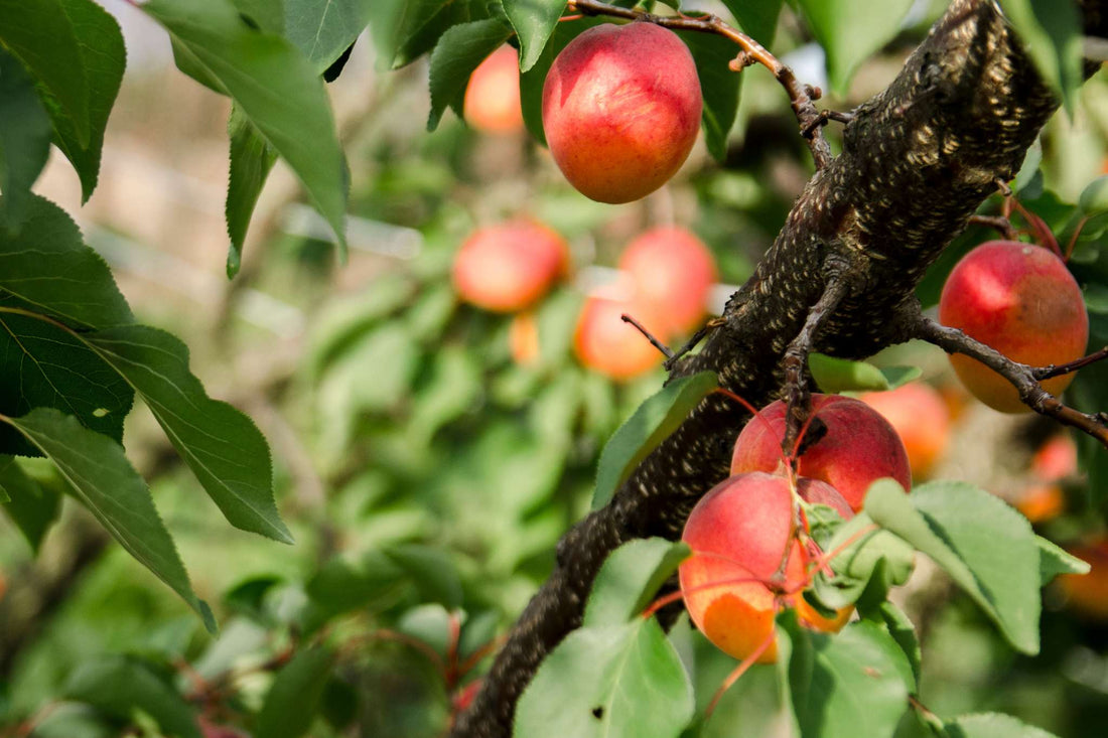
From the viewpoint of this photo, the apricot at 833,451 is 46.6 centimetres away.
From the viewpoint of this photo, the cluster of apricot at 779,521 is 42.9 centimetres away.
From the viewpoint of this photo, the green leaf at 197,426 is 46.0 centimetres away.
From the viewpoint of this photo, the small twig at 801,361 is 45.0 centimetres away.
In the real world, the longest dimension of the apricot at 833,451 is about 4.8 centimetres.
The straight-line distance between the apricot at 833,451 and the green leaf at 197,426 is 18.0 centimetres.
